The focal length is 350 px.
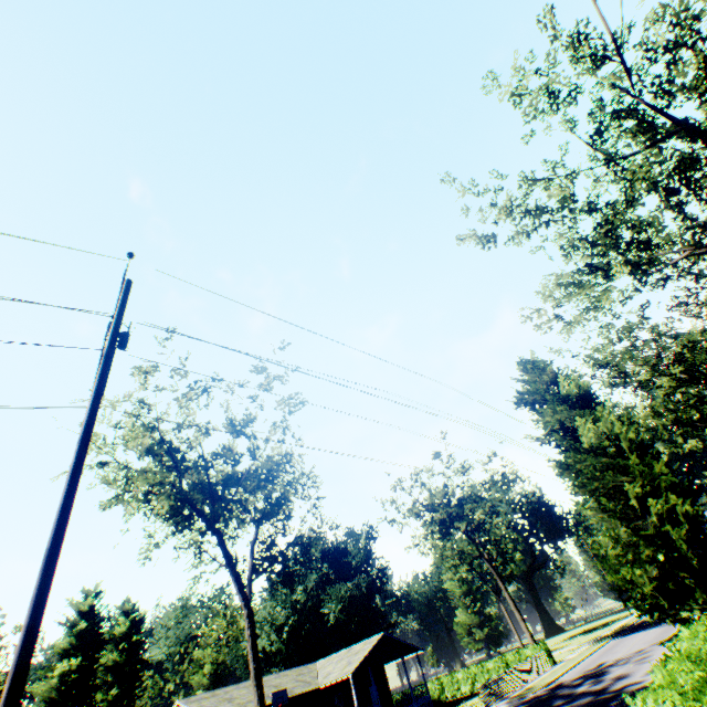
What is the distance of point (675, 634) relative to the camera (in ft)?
50.9

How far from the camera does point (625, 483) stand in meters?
16.9

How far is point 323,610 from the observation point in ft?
169

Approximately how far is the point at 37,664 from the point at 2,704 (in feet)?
394

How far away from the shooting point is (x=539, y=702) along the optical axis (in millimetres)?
20828

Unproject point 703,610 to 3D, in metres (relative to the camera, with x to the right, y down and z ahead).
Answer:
(14.80, 10.87, 14.96)

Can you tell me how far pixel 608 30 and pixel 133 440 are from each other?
97.0 feet

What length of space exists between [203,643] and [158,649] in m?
9.67

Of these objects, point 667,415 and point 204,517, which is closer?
point 204,517

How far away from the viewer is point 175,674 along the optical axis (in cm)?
7894

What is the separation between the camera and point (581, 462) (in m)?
18.8

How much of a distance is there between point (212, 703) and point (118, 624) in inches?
1593

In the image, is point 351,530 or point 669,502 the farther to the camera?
point 351,530

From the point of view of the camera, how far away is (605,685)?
1905 cm

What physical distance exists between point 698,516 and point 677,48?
737 inches

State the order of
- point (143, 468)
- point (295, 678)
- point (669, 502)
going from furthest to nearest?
point (295, 678)
point (143, 468)
point (669, 502)

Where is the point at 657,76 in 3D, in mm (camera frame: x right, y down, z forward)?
(11266, -10244, 13086)

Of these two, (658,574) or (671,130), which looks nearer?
(671,130)

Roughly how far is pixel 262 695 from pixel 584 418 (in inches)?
879

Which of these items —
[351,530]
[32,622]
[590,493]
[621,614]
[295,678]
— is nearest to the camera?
[32,622]

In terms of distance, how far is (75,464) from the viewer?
5398 millimetres

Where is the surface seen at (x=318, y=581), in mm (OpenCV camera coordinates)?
(-5309, 34807, 53938)

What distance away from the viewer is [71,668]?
4503cm
